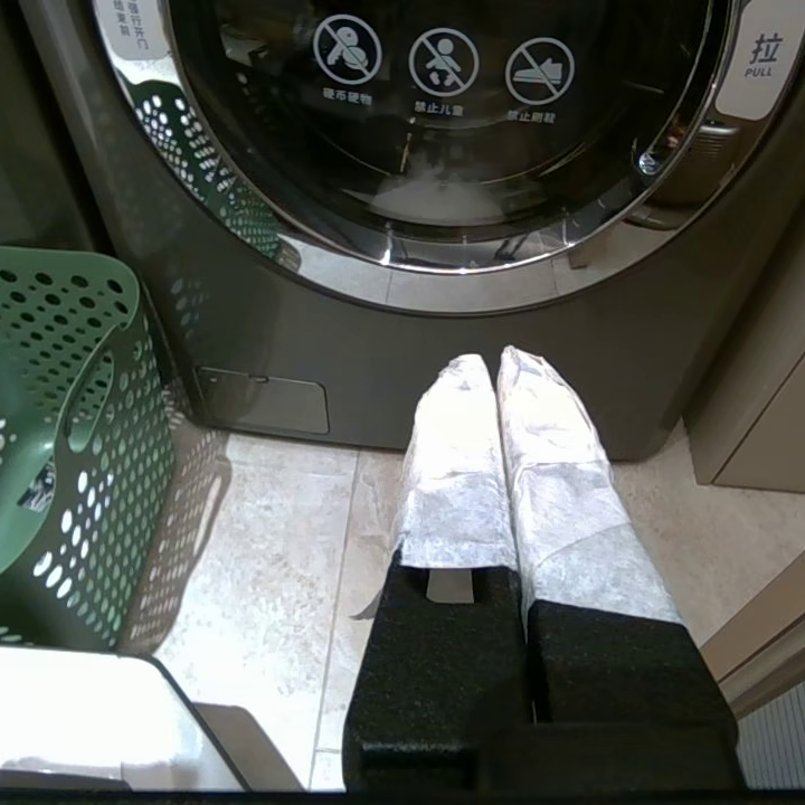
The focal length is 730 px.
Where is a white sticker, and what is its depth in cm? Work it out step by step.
Position in the image: (757, 63)
Endpoints: (735, 47), (793, 65)
Size in pixels = √((793 - 735)² + (65 - 47)²) = 61 px
Actual size ≈ 4.6 cm
Distance = focal length × actual size / size in pixels = 730 × 4.6 / 61 = 55.0 cm
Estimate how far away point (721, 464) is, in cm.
95.1
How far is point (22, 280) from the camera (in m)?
0.772
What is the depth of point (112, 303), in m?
0.782
